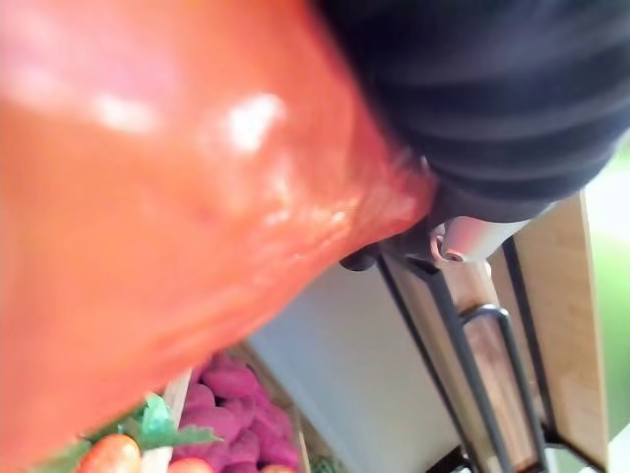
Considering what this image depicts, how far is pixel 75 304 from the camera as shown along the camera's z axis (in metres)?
0.067

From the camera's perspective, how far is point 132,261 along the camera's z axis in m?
0.070

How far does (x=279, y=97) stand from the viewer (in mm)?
77

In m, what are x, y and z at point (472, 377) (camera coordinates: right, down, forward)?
(0.132, 0.114, 0.260)

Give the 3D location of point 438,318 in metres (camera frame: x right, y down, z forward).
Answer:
(0.085, 0.052, 0.217)

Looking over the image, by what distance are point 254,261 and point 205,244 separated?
1.4 centimetres

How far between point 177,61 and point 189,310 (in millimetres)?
60

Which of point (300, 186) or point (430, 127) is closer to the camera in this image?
point (430, 127)

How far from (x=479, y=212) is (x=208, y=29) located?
0.271 ft

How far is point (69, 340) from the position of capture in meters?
0.070

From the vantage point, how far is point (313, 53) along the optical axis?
0.239 feet

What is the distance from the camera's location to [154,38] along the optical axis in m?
0.060

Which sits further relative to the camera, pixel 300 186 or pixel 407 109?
pixel 300 186

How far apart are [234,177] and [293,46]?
0.034 metres

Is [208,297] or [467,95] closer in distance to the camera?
[467,95]

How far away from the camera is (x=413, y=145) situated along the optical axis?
0.075 meters

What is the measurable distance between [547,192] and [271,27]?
7.1 centimetres

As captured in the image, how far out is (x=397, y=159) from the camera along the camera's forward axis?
0.252 feet

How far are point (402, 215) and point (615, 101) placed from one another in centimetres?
4.7

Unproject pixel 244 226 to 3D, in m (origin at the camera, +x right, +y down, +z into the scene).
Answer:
(-0.021, -0.006, 0.083)

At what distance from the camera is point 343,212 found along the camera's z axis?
0.261 feet
